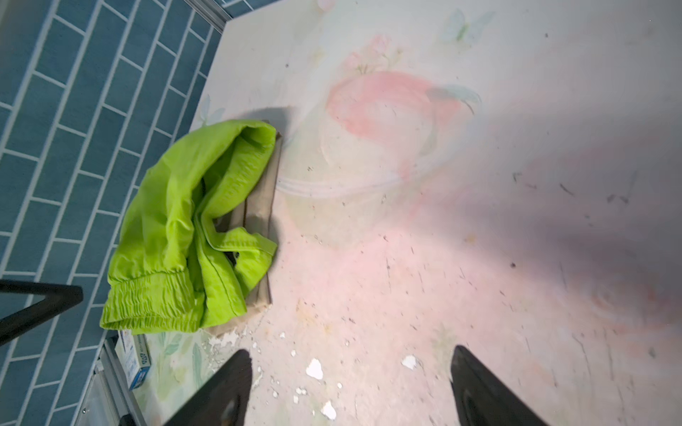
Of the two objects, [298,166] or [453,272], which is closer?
[453,272]

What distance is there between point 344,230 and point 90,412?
68.2 cm

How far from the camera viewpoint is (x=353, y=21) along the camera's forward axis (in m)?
0.313

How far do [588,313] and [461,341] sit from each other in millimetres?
78

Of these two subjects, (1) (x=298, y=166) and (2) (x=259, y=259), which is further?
(1) (x=298, y=166)

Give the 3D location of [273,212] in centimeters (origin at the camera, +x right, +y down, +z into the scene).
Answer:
(-9.7, -1.0, 32.1)

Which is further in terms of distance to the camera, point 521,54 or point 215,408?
point 521,54

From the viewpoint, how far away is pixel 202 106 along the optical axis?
51.6cm

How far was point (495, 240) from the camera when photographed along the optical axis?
18.2 cm

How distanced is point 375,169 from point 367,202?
34 mm

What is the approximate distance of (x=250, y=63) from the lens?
17.38 inches

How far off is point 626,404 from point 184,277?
0.359 metres

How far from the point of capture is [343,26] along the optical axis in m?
0.322

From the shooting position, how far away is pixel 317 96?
32.0 cm

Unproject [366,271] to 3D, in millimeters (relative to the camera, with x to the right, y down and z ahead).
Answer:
(19, 46, 233)

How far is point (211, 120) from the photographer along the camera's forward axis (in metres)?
0.480

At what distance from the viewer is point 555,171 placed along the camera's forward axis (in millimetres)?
171

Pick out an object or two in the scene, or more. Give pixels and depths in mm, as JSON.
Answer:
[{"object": "beige shorts", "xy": [260, 206], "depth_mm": 320}]
